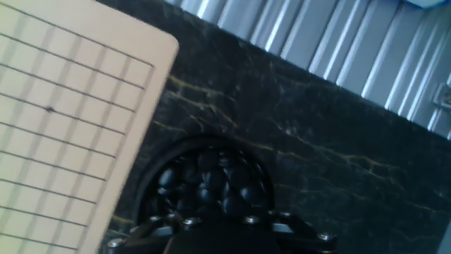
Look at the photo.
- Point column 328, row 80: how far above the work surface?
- approximately 0.0 inches
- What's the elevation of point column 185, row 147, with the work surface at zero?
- approximately 1.7 inches
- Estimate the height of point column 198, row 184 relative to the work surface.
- approximately 1.4 inches
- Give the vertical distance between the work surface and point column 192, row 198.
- approximately 1.5 inches
